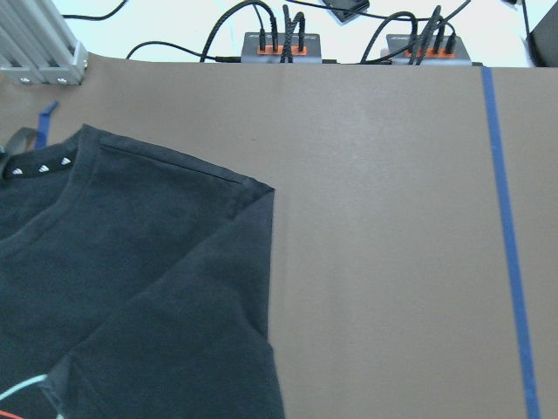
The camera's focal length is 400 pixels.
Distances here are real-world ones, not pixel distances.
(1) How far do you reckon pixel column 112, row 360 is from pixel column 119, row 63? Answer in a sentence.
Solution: Between pixel column 112, row 360 and pixel column 119, row 63, the distance is 261 mm.
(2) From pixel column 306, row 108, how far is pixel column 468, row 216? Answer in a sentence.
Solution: As the crow flies, pixel column 306, row 108 to pixel column 468, row 216 is 168 mm.
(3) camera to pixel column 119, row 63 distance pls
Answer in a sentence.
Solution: Pixel column 119, row 63 appears at a camera distance of 375 mm.
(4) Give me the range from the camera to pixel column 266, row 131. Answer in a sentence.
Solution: The range from the camera to pixel column 266, row 131 is 359 mm.
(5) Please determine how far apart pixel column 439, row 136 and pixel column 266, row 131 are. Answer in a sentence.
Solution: Going straight from pixel column 439, row 136 to pixel column 266, row 131 covers 155 mm.
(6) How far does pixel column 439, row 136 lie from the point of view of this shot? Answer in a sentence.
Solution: The estimated depth of pixel column 439, row 136 from the camera is 360 mm.
